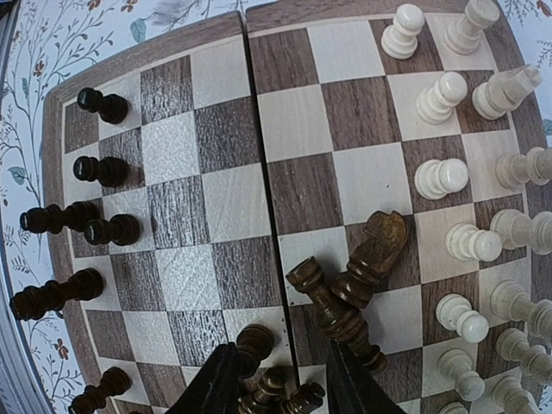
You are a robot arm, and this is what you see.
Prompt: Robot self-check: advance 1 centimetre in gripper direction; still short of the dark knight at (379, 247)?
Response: Yes

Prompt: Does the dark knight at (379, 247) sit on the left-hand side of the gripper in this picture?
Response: No

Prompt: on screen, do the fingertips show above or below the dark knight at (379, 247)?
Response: Below

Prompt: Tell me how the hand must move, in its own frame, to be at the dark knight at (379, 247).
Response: Right by 3.6 cm, up by 3.0 cm, forward by 2.3 cm

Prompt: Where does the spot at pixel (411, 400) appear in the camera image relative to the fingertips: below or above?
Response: Below

